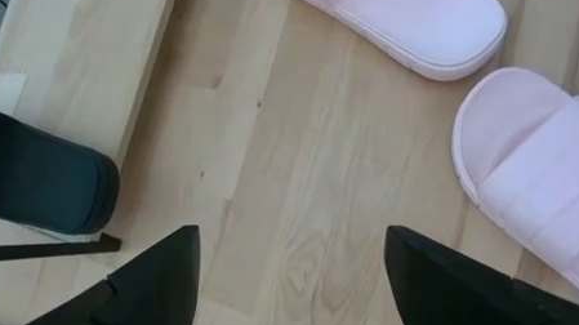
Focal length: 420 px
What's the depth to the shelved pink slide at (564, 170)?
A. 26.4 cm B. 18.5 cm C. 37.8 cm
A
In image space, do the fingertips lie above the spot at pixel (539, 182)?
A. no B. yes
A
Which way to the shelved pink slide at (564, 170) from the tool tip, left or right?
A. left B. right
B
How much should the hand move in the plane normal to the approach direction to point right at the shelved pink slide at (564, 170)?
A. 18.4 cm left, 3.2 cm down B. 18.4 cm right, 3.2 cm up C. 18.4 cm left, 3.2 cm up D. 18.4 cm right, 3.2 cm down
D
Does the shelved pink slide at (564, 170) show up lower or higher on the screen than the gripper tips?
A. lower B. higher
B
